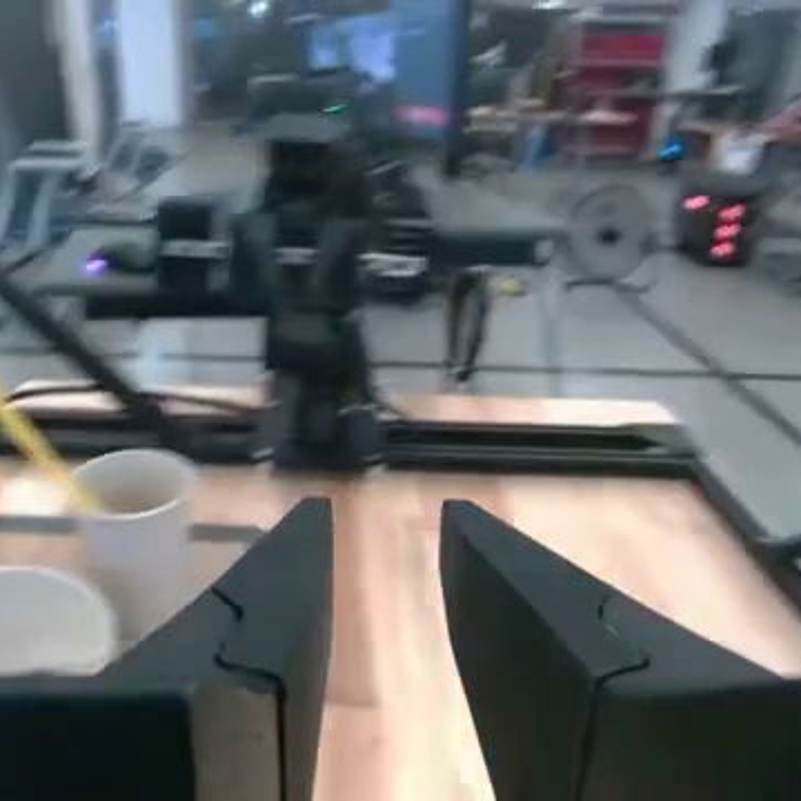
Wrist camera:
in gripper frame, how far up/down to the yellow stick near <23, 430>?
9.4 cm down.
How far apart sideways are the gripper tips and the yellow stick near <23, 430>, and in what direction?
17.2 cm to the left.
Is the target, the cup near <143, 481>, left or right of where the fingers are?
Left.
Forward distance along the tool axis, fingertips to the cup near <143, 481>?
36.7 cm.
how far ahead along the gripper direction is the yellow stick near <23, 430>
26.4 cm.
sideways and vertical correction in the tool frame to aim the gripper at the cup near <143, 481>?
13.8 cm to the left; 17.6 cm down.
